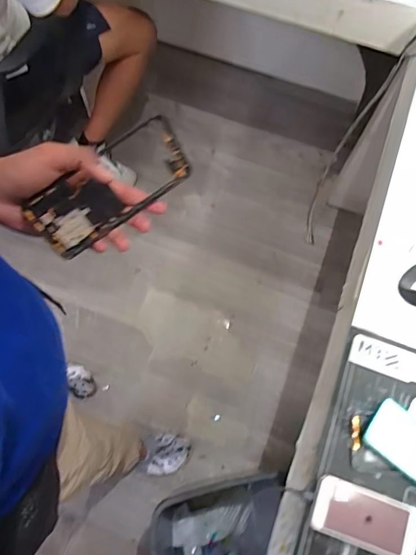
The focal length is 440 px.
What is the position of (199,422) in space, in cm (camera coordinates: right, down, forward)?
(-2.7, 44.6, 133.6)

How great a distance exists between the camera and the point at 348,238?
5.002 ft

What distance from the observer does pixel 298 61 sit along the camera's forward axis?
1.690 metres

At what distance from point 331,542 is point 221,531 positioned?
23.79 inches

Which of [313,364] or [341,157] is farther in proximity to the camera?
[341,157]

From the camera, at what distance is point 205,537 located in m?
1.087

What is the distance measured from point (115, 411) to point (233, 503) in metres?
0.446

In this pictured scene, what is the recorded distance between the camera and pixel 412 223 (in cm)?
73.2

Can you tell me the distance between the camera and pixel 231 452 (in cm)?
129.1

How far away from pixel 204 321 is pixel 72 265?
47.2cm

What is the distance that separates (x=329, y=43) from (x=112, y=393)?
1435 millimetres

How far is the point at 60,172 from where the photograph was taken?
0.403 metres

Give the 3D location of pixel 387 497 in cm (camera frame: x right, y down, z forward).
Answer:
(23.8, 29.1, 57.6)

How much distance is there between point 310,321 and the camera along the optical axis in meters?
1.466

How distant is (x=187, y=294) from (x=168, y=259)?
0.145 metres

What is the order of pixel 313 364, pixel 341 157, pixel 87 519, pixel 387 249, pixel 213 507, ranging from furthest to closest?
1. pixel 341 157
2. pixel 313 364
3. pixel 87 519
4. pixel 213 507
5. pixel 387 249

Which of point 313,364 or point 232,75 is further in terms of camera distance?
point 232,75

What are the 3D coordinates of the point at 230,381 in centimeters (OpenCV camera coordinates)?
(7.3, 33.4, 139.6)

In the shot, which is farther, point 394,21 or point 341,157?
point 341,157

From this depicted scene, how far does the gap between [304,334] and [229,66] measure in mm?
1113

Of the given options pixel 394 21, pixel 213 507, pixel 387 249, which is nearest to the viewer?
pixel 387 249

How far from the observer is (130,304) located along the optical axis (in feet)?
4.769

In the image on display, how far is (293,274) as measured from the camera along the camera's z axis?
1.533m
